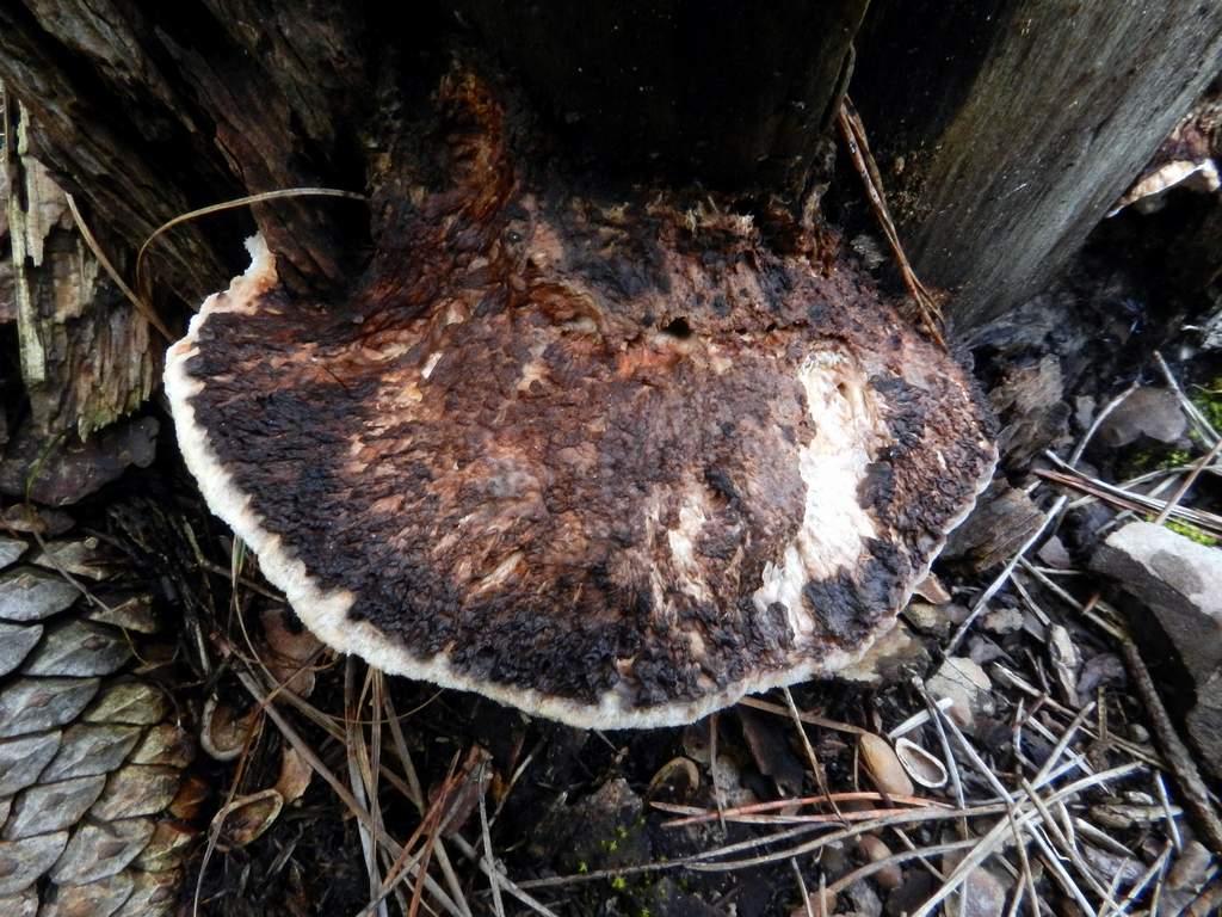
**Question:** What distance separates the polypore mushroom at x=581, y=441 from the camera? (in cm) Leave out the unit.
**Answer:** 16.8

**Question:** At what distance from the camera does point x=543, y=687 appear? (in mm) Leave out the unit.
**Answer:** 159

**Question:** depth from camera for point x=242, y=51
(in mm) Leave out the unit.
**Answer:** 172

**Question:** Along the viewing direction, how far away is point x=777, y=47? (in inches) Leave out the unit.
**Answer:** 5.7

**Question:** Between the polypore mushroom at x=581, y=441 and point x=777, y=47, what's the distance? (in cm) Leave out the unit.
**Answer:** 8.4

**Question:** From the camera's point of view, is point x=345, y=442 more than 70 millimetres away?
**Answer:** Yes.

